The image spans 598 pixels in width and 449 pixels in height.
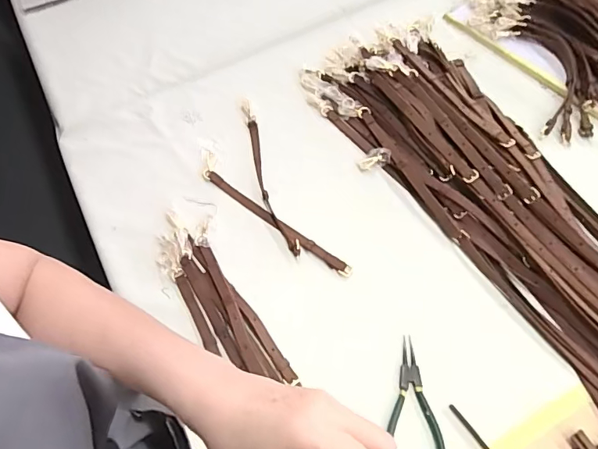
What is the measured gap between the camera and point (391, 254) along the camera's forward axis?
74.7 cm

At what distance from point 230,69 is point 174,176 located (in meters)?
0.243

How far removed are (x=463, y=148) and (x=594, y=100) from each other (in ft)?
0.952

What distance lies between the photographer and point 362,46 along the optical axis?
87.5cm

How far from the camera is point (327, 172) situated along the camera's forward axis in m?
0.812

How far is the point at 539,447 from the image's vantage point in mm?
629

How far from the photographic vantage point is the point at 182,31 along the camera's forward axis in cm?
89.8

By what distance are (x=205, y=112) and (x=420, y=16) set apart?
1.622ft

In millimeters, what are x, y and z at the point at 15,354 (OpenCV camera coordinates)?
(-158, 72, 261)

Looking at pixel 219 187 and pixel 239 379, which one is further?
pixel 219 187

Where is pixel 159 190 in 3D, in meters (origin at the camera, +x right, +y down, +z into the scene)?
(-0.235, -0.058, 0.785)

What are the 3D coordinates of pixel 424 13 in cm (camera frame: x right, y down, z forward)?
(25.8, -43.7, 97.4)

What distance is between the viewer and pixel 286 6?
1.412 meters

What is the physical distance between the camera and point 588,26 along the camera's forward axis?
878 millimetres

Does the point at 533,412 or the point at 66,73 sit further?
the point at 66,73

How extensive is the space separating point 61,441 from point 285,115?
678 millimetres

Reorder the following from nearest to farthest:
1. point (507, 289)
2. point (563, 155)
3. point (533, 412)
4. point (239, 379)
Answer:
point (239, 379), point (533, 412), point (507, 289), point (563, 155)

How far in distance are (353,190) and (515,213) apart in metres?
0.253

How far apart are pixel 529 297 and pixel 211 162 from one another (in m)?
0.549

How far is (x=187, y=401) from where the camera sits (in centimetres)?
31.1

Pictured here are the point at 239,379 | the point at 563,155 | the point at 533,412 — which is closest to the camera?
the point at 239,379

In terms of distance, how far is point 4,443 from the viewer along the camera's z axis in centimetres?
23.6

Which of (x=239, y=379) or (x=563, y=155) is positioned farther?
(x=563, y=155)
